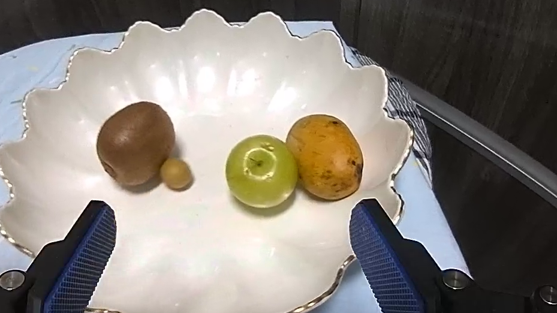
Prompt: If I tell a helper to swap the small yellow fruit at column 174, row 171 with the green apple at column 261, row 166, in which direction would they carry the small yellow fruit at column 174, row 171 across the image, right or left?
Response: right

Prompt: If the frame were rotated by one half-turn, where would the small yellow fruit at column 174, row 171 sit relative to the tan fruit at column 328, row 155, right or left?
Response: right

